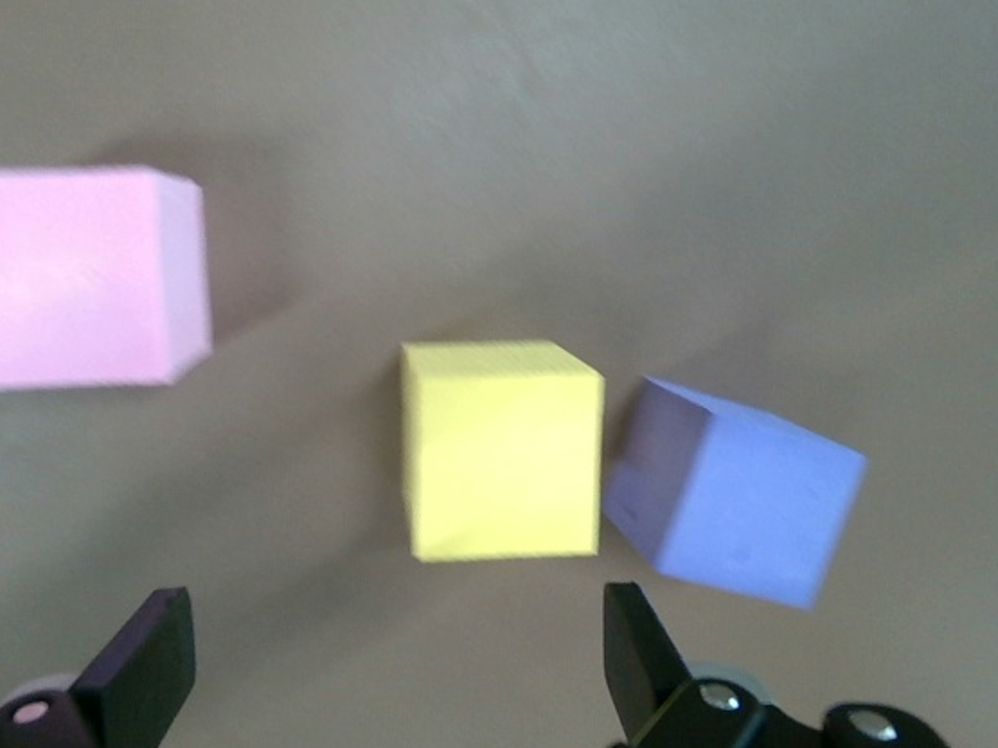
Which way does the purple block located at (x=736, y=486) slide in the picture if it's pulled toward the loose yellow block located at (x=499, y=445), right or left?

left

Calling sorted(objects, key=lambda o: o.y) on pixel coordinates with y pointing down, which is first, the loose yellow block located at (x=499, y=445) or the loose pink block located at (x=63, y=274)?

the loose pink block

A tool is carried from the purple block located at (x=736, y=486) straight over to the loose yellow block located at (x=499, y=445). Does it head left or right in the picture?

left

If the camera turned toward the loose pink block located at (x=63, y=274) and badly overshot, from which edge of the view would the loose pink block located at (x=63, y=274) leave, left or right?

right

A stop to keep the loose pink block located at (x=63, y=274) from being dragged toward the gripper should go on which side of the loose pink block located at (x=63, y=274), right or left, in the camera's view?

right

